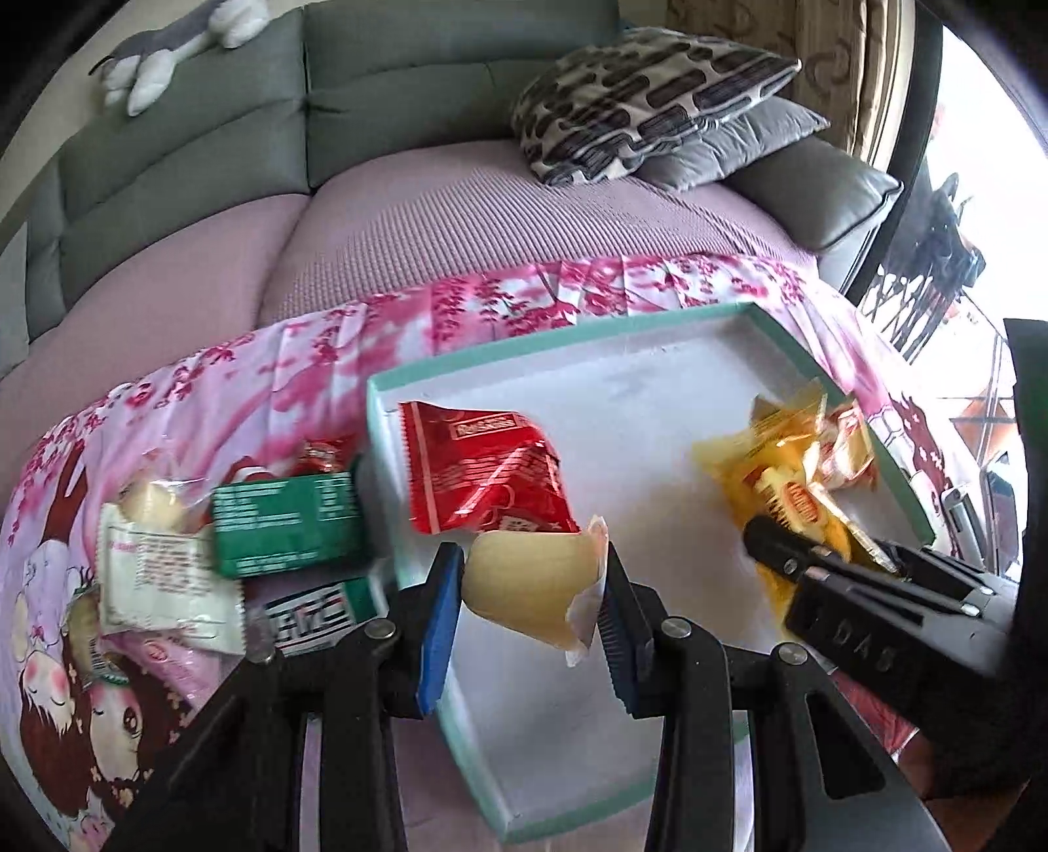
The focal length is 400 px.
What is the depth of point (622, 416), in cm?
23.3
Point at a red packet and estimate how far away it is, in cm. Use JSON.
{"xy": [485, 471], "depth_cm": 15.2}
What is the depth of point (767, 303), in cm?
32.1
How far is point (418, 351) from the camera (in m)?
0.257
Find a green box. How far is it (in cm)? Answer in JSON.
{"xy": [270, 525], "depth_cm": 15.0}
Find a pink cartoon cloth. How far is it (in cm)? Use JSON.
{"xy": [278, 386], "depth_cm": 24.3}
